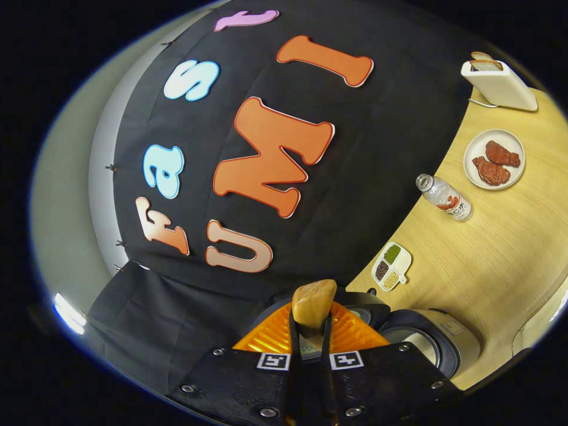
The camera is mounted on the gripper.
depth from camera for the spot at (x=324, y=228)
In meters, please.
Roughly 0.677 m from the viewpoint.

nearer the camera? the spot at (x=182, y=207) or the spot at (x=371, y=352)
The closer one is the spot at (x=371, y=352).

please estimate depth for the spot at (x=396, y=106)
In meters, please.
Approximately 0.410 m.

Which is further off, the spot at (x=332, y=134) or the spot at (x=338, y=190)?
The spot at (x=338, y=190) is the more distant one.

For this image, determine the depth of the spot at (x=357, y=286). In meters, please.
About 0.716 m.

